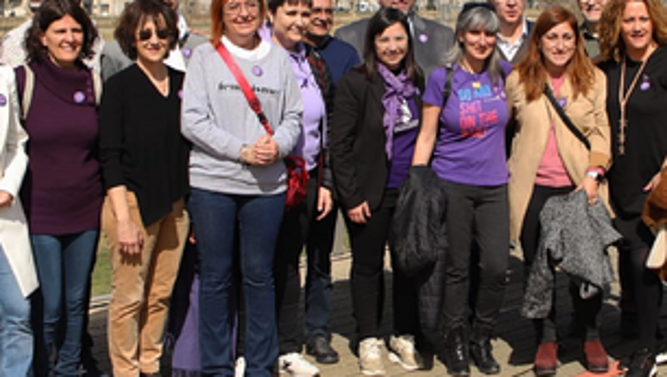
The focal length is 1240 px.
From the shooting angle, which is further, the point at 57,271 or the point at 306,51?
the point at 306,51

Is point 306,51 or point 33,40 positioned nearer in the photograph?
point 33,40

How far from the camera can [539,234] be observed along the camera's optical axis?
5843mm

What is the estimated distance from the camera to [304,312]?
270 inches

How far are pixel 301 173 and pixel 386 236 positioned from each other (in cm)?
67

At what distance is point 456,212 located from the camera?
5818 millimetres

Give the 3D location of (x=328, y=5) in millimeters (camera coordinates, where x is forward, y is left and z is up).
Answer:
(6316, 28, 935)

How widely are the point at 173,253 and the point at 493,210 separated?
4.96ft

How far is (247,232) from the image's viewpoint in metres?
5.49

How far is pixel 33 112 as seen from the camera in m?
5.09

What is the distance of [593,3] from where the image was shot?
664cm

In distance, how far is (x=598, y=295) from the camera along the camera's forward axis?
5850 mm

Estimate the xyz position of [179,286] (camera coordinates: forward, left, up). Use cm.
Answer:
(577, 70, -45)

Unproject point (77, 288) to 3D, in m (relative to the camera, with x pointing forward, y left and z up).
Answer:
(5.34, 1.08, -0.42)

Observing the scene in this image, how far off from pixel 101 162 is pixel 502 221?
74.8 inches

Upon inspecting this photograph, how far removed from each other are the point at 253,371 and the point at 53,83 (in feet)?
5.10

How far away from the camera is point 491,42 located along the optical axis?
5754mm

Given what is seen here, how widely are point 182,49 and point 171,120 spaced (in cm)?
79

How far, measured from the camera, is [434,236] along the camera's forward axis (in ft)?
18.9

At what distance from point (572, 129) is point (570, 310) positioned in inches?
62.1
